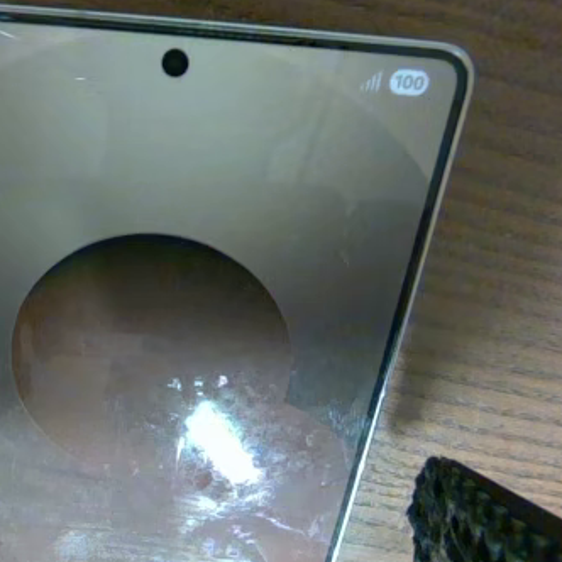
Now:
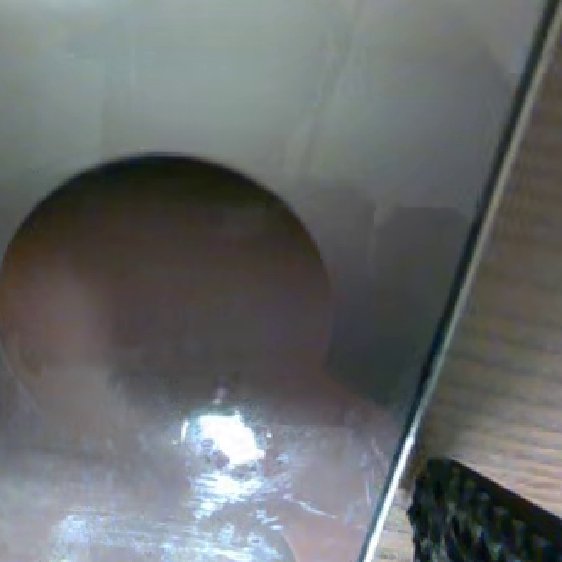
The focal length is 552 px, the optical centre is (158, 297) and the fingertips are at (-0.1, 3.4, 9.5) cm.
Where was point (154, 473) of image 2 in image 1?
[145, 494]
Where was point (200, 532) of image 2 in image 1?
[185, 546]
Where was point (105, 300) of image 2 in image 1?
[104, 346]
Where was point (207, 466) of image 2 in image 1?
[190, 488]
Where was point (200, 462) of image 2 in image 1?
[184, 485]
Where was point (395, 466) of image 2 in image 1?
[351, 486]
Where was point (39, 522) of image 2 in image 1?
[44, 537]
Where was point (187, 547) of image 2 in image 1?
[173, 559]
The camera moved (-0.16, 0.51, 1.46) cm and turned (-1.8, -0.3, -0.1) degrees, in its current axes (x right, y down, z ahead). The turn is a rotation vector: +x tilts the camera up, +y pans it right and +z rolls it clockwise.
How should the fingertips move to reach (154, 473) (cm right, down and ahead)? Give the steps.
Same point in image 1: (145, 494)
Lens distortion: small
With the camera's turn undone = (145, 494) rotated by (1.8, 0.3, 0.1) degrees = (148, 475)
Disparity in x = 148 - 154 = -6 px, too small to triangulate
Estimated depth ~ 8.9 cm
Right of the camera = (x - centre x) * depth / focal length = (154 - 158) * 8.9 / 552 = -0.1 cm
Down from the camera = (y - centre y) * depth / focal length = (473 - 297) * 8.9 / 552 = 2.8 cm
Offset = (right, down, depth) - fingertips = (-0.1, 2.8, 8.9) - (-0.1, 3.4, 9.5) = (0.0, -0.6, -0.6) cm
Between the fingers? yes
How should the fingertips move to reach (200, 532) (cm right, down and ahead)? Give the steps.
Same point in image 1: (185, 546)
Lens distortion: small
With the camera's turn undone = (185, 546) rotated by (1.8, 0.3, 0.1) degrees = (187, 526)
Disparity in x = 187 - 200 = -13 px
Pixels from centre = 187 - 158 = 29 px
Depth = (focal length * move right - pixels from centre * move ahead) / disparity = (552 * (-0.16) - 29 * 1.46) / (-13) = (-88.32 - 42.34) / (-13) = -130.66 / (-13) = 10.1 cm
Right of the camera = (x - centre x) * depth / focal length = (200 - 158) * 10.1 / 552 = 0.8 cm
Down from the camera = (y - centre y) * depth / focal length = (532 - 297) * 10.1 / 552 = 4.3 cm
Offset = (right, down, depth) - fingertips = (0.8, 4.3, 10.1) - (-0.1, 3.4, 9.5) = (0.9, 0.9, 0.6) cm
Between the fingers? maybe
